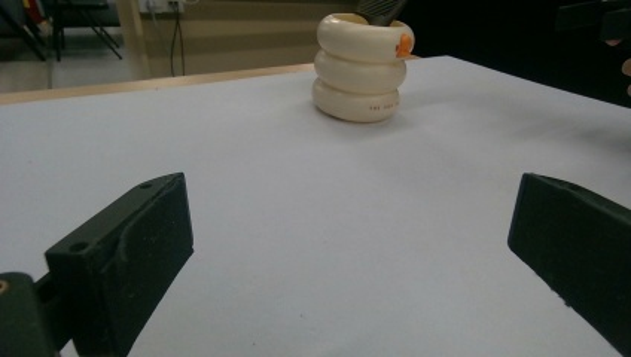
Question: Which is farther away in this picture, the spot at (276, 113) or the spot at (572, 268)?
Answer: spot at (276, 113)

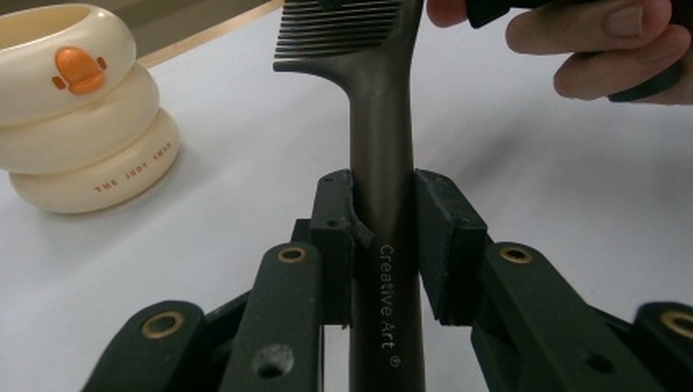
Question: Which is farther away in this picture, the spot at (152, 98) or the spot at (311, 289)?
Answer: spot at (152, 98)

